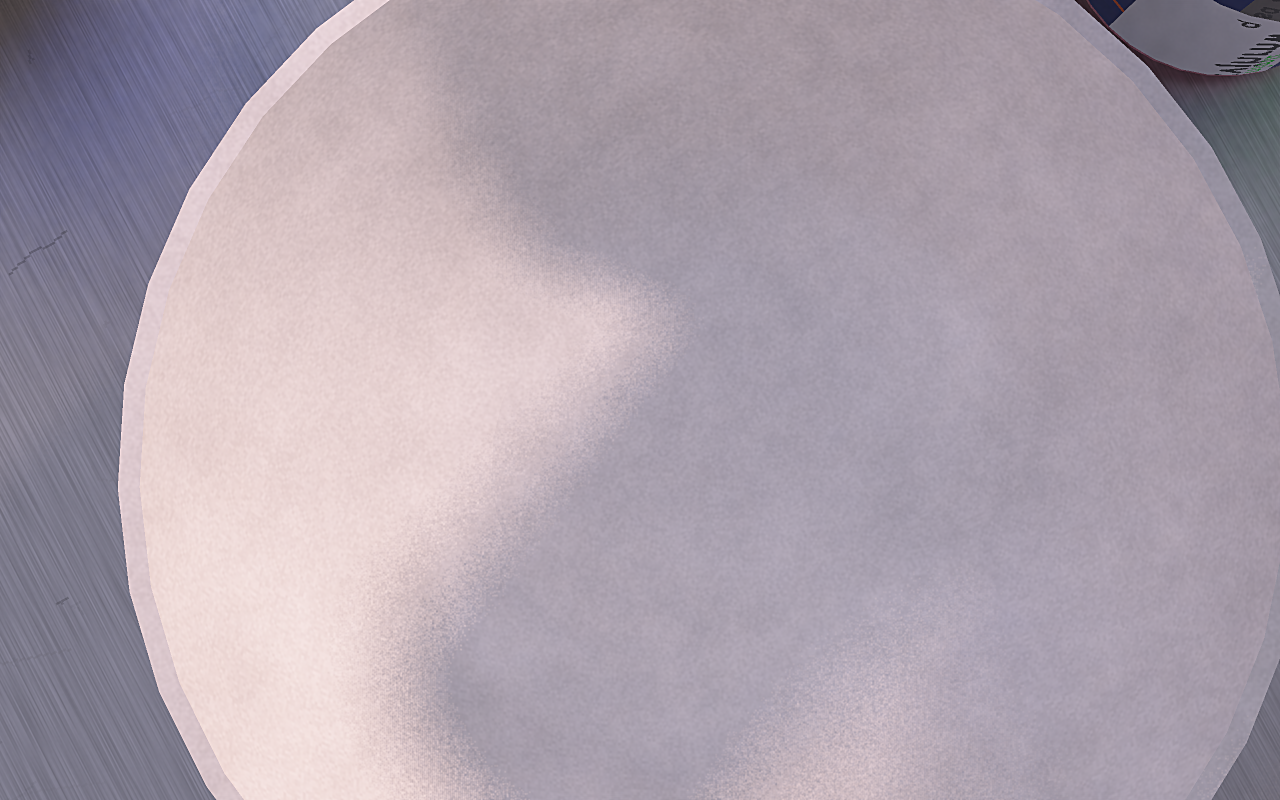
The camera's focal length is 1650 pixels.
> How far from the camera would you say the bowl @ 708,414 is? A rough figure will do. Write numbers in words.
Twenty-seven centimetres
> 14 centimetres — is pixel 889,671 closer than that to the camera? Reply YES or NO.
NO
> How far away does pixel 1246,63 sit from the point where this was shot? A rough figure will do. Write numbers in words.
Twenty-six centimetres
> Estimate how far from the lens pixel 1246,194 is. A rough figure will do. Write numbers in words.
Twenty-eight centimetres
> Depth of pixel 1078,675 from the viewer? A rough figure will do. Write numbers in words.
Twenty-five centimetres
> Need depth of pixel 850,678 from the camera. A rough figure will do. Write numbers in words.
Twenty-seven centimetres
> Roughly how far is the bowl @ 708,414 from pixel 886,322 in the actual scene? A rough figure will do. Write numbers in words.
Three centimetres
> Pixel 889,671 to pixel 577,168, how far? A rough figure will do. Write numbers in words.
Ten centimetres
